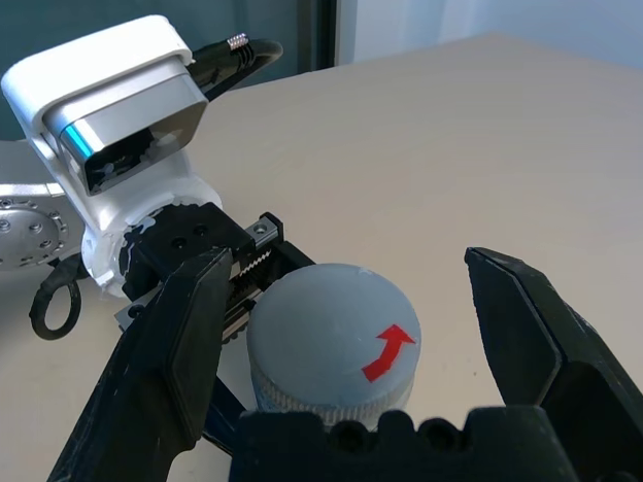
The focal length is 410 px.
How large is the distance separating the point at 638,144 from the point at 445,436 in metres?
0.758

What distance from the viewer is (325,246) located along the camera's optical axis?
0.437 metres

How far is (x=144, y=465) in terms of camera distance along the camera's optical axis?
0.073 m

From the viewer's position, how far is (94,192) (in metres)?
0.140

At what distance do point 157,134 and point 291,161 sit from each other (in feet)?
1.530

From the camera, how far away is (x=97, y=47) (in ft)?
0.355

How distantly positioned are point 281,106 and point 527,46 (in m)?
0.729

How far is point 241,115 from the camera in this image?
2.311ft

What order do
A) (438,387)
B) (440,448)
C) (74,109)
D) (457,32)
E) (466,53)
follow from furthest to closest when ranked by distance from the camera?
1. (457,32)
2. (466,53)
3. (438,387)
4. (74,109)
5. (440,448)

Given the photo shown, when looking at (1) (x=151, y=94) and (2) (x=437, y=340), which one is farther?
(2) (x=437, y=340)

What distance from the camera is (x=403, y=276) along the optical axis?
1.328ft

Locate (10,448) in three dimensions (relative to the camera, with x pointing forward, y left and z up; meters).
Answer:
(0.272, 0.211, -0.141)

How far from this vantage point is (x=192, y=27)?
118.7 cm

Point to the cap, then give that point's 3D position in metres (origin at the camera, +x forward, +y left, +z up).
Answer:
(335, 348), at (0.119, -0.004, -0.031)

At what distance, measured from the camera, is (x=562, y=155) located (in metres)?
0.602

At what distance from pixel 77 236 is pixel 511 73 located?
0.942m

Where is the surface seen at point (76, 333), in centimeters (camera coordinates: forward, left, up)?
(34.4, 21.0, -7.9)

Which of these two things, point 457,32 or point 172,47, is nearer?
point 172,47
